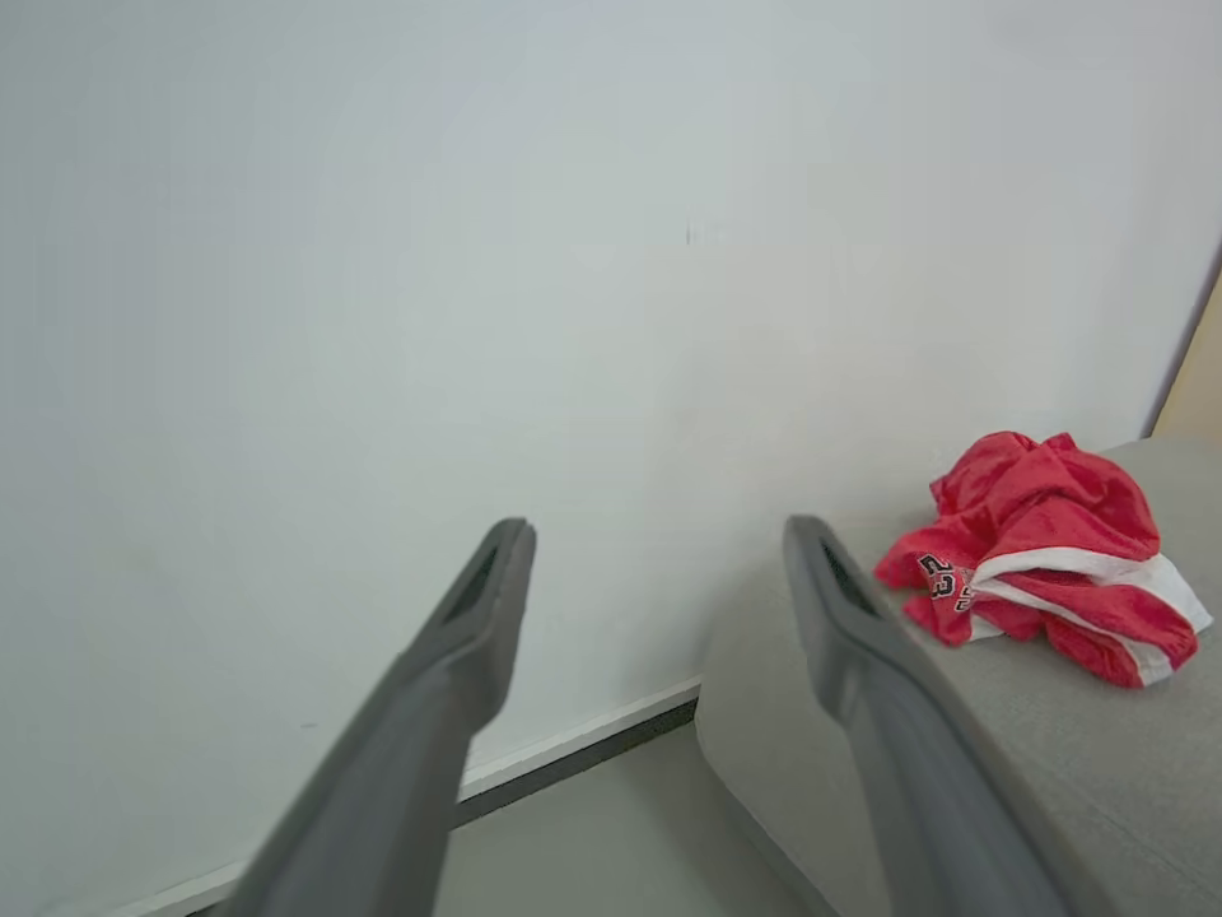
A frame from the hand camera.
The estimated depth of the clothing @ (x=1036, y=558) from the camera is 453 mm.
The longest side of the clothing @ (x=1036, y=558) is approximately 234 mm.
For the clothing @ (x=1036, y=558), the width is 151 mm.
